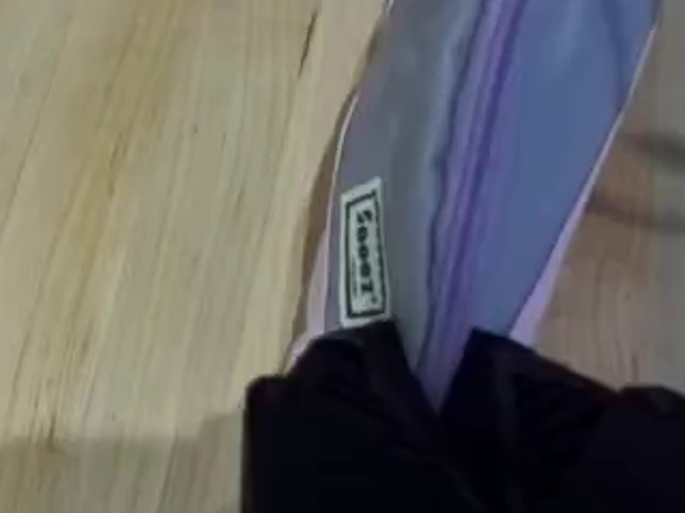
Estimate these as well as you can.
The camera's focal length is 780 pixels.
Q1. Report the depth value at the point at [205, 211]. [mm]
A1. 280 mm

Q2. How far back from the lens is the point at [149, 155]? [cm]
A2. 28.3 cm

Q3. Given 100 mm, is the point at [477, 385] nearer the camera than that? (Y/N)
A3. N

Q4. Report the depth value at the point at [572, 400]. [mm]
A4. 142 mm

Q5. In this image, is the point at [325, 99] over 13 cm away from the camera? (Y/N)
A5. Y

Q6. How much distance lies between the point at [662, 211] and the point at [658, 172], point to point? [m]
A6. 0.016 m

